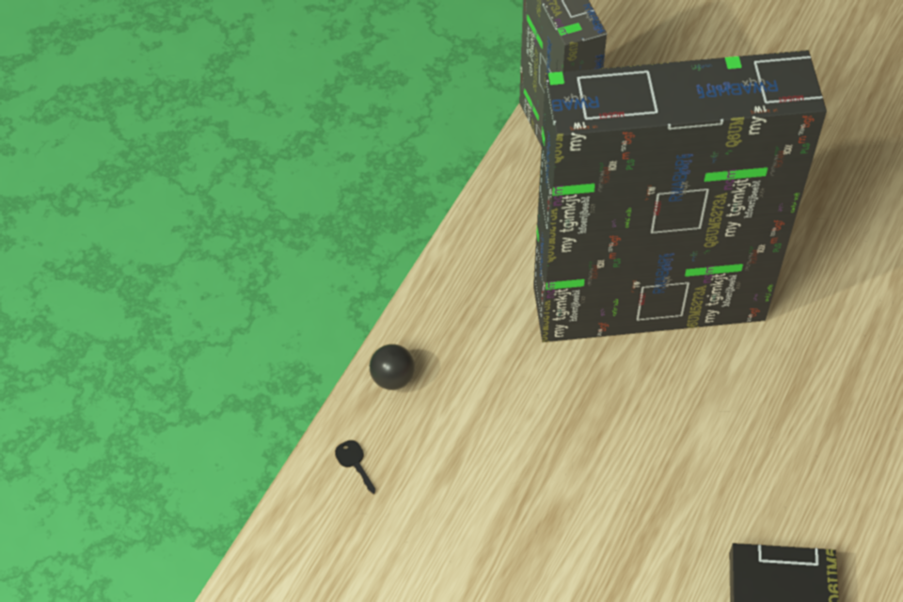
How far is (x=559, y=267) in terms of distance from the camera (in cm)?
131.2

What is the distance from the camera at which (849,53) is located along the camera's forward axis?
1584mm

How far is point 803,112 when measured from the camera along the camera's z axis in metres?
1.17

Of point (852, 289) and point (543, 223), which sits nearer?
point (543, 223)

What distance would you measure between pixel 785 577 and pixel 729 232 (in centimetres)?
27.6

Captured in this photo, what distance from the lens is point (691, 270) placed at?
4.386 feet

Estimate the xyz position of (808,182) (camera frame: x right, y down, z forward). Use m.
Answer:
(0.331, -0.110, 1.500)

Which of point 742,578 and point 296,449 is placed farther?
point 296,449

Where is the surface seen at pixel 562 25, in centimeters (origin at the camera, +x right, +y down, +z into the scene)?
(9.4, -23.2, 136.4)

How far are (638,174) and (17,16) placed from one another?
5.205 ft

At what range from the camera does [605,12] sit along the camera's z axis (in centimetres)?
161.5

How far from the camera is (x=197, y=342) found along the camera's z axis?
2.21m

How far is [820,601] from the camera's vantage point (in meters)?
1.26

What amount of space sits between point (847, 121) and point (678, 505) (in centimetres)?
44.2

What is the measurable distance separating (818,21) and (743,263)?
386 millimetres

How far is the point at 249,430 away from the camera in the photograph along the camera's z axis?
2134 millimetres

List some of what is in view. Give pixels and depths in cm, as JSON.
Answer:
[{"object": "box", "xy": [670, 192], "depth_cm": 123.9}, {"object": "key", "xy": [354, 460], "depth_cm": 134.9}]
